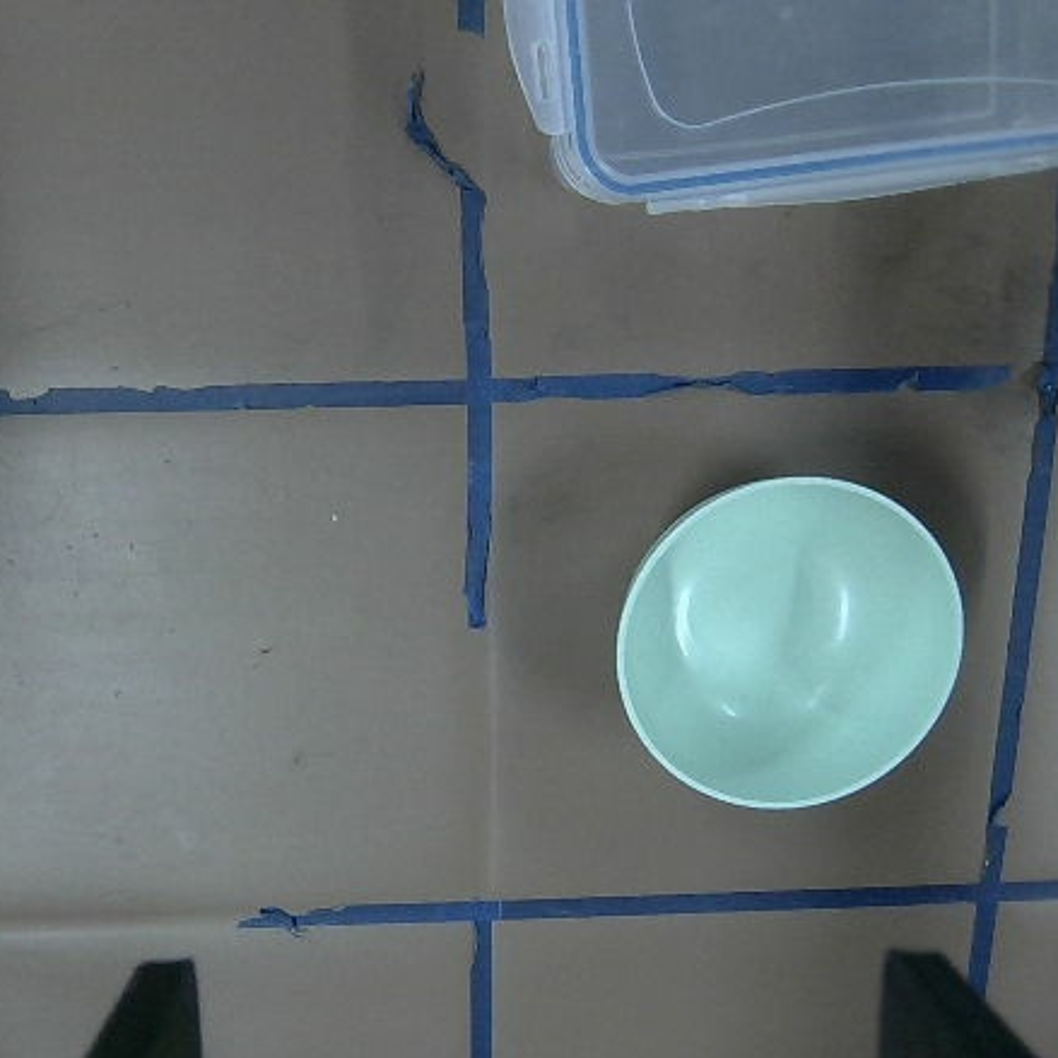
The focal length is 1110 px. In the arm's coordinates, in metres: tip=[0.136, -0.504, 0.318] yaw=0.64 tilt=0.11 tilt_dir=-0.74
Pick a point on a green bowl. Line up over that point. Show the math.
Green bowl: pixel (791, 632)
Going straight down, the gripper lands at: (465, 566)
Offset right in the image ≈ 0.141 m
Offset up in the image ≈ -0.032 m
Image right, in the arm's axes = (cos(yaw), sin(yaw)) = (cos(0.64), sin(0.64)) = (0.802, 0.597)
Image up, in the arm's axes = (-sin(yaw), cos(yaw)) = (-0.597, 0.802)
Move = offset right × image right + offset up × image up = 0.141 × (0.802, 0.597) + (-0.032) × (-0.597, 0.802) = (0.132, 0.059) m
Target = tip + move = (0.136, -0.504) + (0.132, 0.059) = (0.268, -0.445) m
Length of the move = √(0.132² + 0.059²) = 0.145 m
Lined up before moving (within 0.02 m)? 0.145 ≥ 0.02, so no
